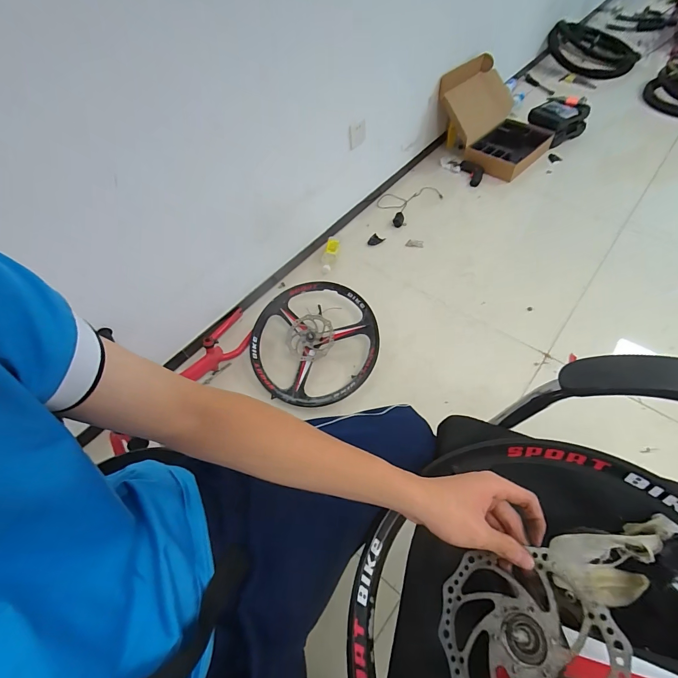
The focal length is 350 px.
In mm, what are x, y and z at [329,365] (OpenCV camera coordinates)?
(-32, 88, 1163)

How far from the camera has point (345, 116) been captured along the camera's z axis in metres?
1.21

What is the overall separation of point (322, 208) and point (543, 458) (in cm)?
159.3

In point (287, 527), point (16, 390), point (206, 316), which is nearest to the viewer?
point (16, 390)

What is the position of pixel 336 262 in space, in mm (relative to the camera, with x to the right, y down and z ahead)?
(-9, -310, 1424)

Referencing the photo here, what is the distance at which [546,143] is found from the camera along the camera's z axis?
1709mm

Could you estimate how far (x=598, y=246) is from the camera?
1.34 metres

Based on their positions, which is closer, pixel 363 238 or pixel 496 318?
pixel 496 318

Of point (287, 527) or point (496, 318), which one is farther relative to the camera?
point (496, 318)

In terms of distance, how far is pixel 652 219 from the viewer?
1627mm

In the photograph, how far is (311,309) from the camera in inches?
50.57

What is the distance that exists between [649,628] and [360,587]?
0.33 metres

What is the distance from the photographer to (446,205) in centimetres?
159.6

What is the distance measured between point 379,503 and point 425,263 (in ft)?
3.89

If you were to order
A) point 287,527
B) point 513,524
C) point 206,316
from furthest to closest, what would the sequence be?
point 206,316
point 287,527
point 513,524

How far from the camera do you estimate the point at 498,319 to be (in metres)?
1.21

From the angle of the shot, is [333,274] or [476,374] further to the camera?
[333,274]

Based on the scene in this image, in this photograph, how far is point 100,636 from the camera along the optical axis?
27.7 centimetres

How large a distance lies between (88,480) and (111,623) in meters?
0.12

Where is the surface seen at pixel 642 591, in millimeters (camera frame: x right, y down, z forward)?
(354, 295, 410)

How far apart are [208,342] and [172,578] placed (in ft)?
2.54

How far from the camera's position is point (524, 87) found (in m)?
2.21

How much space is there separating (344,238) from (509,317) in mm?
718
